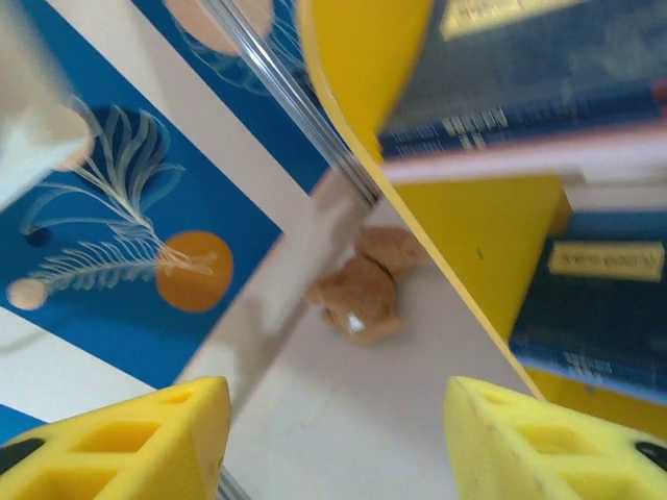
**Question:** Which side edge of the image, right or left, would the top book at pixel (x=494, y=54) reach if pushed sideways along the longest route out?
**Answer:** left

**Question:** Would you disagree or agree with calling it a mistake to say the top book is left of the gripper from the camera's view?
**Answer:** agree

